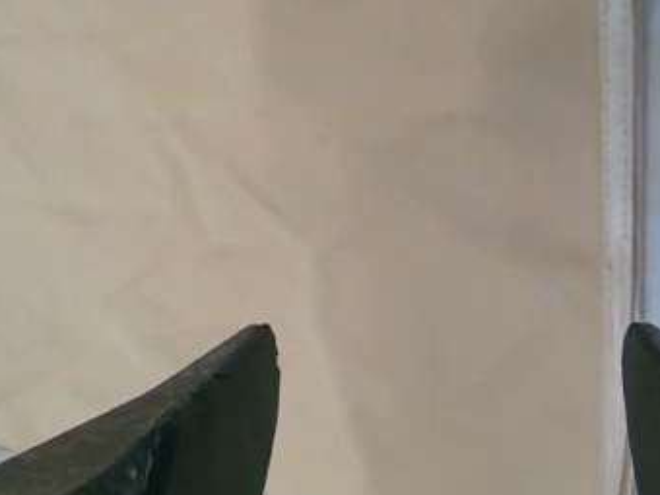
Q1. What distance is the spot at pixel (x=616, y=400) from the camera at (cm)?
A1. Approximately 22.5 centimetres.

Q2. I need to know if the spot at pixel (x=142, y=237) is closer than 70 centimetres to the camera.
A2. Yes.

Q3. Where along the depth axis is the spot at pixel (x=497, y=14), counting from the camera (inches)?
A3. That's 7.5 inches.

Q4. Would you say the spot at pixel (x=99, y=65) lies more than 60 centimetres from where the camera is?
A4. No.

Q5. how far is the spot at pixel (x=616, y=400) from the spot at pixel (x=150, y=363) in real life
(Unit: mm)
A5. Looks like 161 millimetres.

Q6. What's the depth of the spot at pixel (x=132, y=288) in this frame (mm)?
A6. It's 290 millimetres away.

